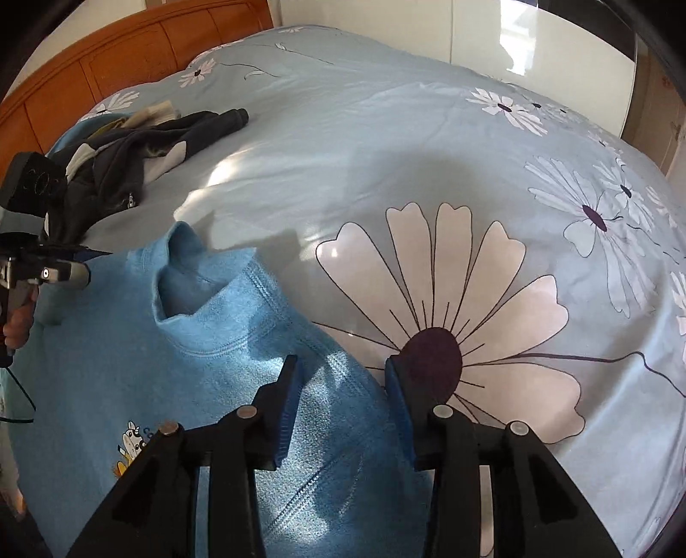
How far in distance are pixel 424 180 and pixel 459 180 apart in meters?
0.036

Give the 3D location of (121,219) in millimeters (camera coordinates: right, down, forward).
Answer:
(-289, -99, 244)

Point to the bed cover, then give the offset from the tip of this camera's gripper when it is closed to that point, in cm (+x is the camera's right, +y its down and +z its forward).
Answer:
(429, 150), offset (9.4, -19.4, 11.6)

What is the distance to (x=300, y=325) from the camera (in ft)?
0.410

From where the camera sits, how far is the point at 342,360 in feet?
0.377

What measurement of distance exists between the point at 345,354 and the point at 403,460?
5.4 centimetres

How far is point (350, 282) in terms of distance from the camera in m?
0.151

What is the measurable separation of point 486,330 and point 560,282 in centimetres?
8.0

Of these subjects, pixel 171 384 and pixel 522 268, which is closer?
pixel 171 384

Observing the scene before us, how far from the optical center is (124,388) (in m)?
0.115

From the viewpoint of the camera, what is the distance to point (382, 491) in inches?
3.30

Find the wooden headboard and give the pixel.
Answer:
(107,56)

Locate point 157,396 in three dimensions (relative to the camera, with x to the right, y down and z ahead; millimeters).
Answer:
(-104, 57, 113)

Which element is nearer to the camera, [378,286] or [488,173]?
[378,286]

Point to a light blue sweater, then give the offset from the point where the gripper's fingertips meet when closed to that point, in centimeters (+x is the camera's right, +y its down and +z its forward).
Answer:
[193, 343], offset (-7.9, -1.1, -0.8)

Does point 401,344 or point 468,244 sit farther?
point 468,244

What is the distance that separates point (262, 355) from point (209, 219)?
152 millimetres

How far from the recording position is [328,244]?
0.169 meters

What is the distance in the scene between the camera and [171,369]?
0.401 feet

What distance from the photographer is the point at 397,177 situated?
21.3cm
